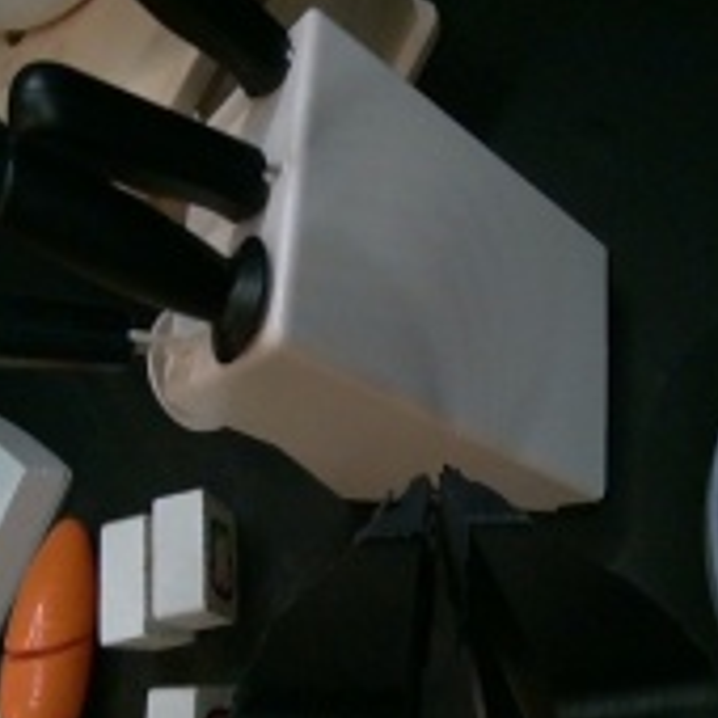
> Report the depth difference of the toy carrot near <40, 618> with respect to the white knife block near <390, 293>. Report lengths in cm.
11.6
